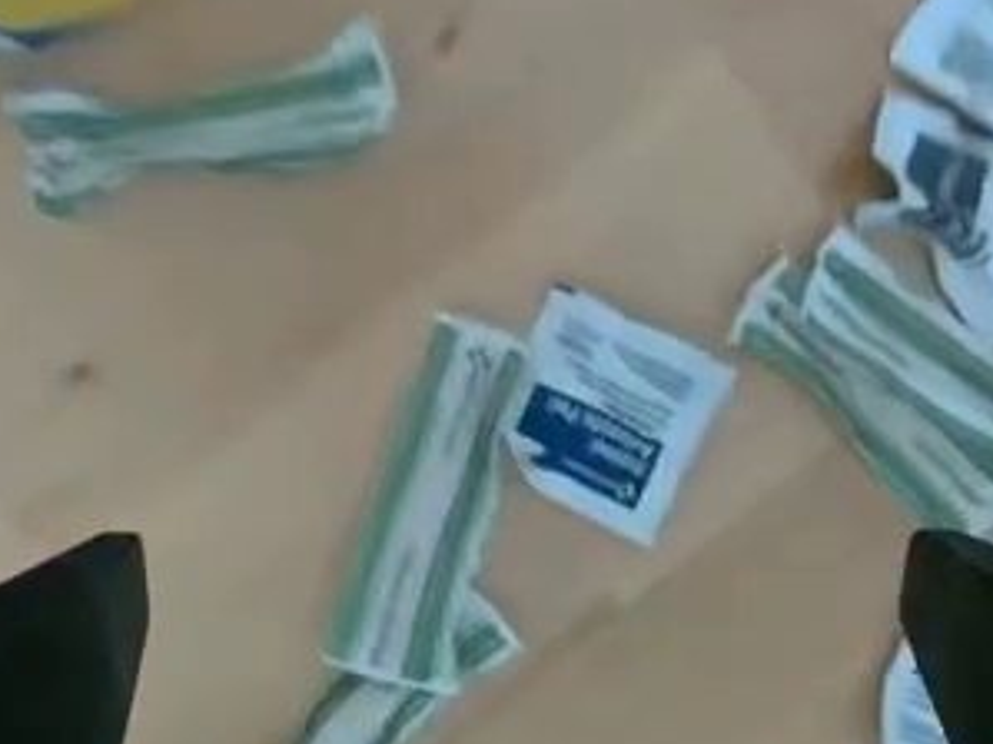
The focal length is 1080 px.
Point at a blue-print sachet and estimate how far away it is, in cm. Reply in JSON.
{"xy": [616, 413], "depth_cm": 25.1}
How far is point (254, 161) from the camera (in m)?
0.24
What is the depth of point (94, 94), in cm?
23.3
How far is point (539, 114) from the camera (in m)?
0.24
